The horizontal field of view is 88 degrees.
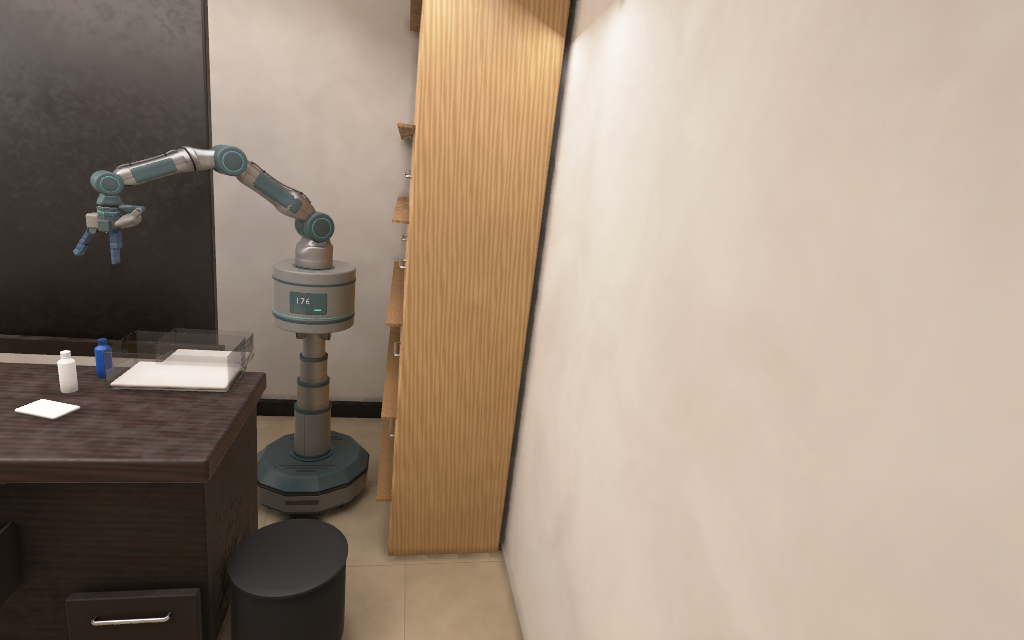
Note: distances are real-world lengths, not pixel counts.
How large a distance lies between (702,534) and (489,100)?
146.4 cm

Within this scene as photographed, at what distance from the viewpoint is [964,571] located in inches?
18.66

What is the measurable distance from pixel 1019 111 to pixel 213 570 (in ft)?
6.46

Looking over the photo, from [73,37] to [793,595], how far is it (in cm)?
254.7

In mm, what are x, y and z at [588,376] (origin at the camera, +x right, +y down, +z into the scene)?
(206, 152, 1421)

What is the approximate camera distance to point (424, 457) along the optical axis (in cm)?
210.2

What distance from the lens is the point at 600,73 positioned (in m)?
1.47

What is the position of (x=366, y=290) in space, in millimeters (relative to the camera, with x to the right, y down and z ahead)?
(-871, -177, 3163)

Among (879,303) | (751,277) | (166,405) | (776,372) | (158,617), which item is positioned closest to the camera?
(879,303)

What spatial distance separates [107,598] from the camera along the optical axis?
143.0cm

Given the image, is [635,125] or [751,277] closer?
[751,277]

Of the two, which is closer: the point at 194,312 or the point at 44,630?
the point at 44,630

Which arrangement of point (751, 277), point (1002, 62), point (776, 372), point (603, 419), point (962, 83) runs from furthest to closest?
1. point (603, 419)
2. point (751, 277)
3. point (776, 372)
4. point (962, 83)
5. point (1002, 62)

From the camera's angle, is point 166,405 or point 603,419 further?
point 166,405

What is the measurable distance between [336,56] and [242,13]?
0.47 meters

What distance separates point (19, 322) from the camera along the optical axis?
2.03m

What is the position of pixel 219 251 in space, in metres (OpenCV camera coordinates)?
(-1.633, -0.382, 2.950)

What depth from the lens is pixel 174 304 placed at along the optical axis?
2.11 m

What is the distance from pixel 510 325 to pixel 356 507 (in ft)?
4.00

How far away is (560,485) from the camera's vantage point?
159.5cm

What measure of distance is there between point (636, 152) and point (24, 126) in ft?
6.95

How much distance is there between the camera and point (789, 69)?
734 mm

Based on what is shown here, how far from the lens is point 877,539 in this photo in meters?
0.56
